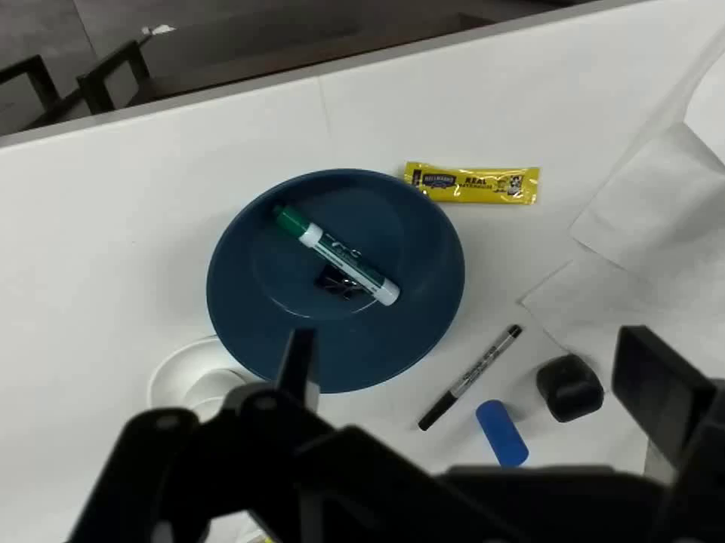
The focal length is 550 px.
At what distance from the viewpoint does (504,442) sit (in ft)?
1.67

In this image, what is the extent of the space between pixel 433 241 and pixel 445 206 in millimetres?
37

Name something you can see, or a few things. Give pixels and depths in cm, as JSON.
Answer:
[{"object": "green marker", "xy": [347, 259], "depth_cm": 41.6}, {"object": "yellow packet", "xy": [482, 185], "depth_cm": 42.2}, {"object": "blue bowl", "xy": [369, 339], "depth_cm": 43.9}, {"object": "slim pen", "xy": [471, 378], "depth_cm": 51.5}]

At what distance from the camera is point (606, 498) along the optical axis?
3.52 inches

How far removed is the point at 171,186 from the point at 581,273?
345 mm

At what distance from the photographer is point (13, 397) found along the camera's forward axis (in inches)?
17.62

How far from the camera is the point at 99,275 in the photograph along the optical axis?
0.41 metres

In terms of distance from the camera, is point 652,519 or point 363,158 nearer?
point 652,519

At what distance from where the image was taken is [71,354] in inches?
17.23

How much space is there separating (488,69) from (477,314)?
0.673ft

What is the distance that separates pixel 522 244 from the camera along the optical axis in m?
0.46

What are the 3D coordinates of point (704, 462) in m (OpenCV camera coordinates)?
(0.055, 0.031, 0.089)

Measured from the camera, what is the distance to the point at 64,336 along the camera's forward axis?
42.9cm

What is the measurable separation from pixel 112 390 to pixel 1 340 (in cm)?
9.0

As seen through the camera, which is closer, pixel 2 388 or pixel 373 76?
pixel 373 76

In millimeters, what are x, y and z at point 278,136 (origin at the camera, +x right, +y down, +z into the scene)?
(-58, -94, 385)

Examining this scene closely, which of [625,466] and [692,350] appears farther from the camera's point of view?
[625,466]

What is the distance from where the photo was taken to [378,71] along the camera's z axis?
37.5cm
